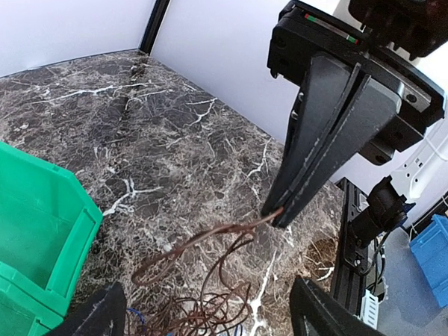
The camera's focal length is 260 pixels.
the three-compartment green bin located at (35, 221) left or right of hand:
left
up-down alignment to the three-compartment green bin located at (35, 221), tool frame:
3.0 in down
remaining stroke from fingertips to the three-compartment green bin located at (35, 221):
5.1 in
